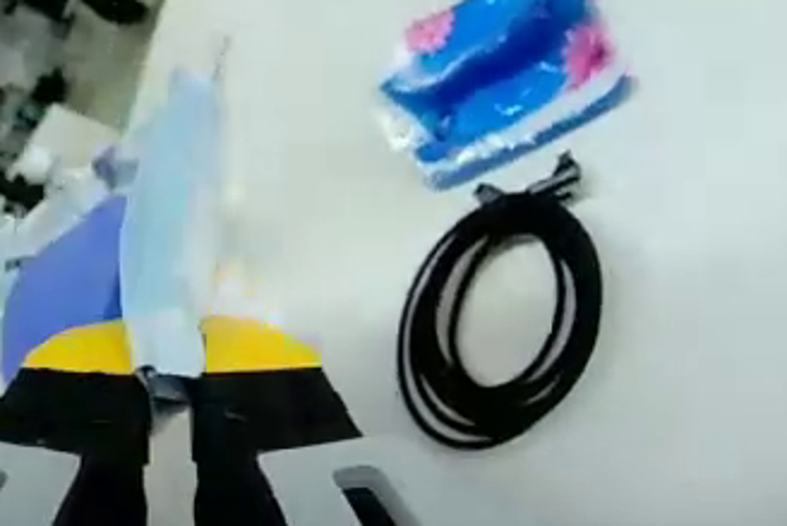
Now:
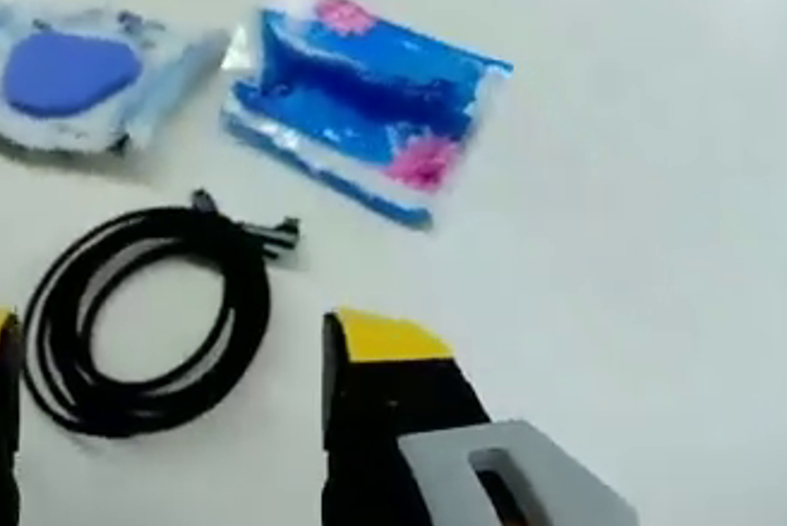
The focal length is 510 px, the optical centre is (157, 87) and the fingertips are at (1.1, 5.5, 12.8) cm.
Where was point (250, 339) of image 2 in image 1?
[592, 277]
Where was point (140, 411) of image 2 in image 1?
[531, 398]
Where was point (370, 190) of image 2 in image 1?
[576, 110]
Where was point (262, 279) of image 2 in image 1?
[571, 221]
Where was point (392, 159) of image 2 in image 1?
[565, 77]
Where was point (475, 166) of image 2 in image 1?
[622, 11]
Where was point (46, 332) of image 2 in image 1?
[421, 376]
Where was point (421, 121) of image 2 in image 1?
[556, 33]
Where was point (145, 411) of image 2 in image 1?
[535, 395]
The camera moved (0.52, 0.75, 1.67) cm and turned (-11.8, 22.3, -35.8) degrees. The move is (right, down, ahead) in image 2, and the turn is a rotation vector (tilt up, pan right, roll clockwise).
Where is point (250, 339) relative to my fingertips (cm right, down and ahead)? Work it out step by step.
Match in image 1: (592, 277)
Lens distortion: too large to triangulate
Depth by eye ≈ 16.6 cm
Right of the camera ≈ 3.4 cm
Down from the camera ≈ 9.2 cm
From the fingertips = (right, down, depth) - fingertips = (3.4, 9.2, 16.6) - (1.1, 5.5, 12.8) = (2.3, 3.7, 3.8) cm
Between the fingers? no
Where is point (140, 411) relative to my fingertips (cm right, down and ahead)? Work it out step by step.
Match in image 1: (531, 398)
Lens distortion: too large to triangulate
Depth by eye ≈ 16.4 cm
Right of the camera ≈ -0.7 cm
Down from the camera ≈ 12.3 cm
From the fingertips = (right, down, depth) - fingertips = (-0.7, 12.3, 16.4) - (1.1, 5.5, 12.8) = (-1.8, 6.8, 3.6) cm
Between the fingers? no
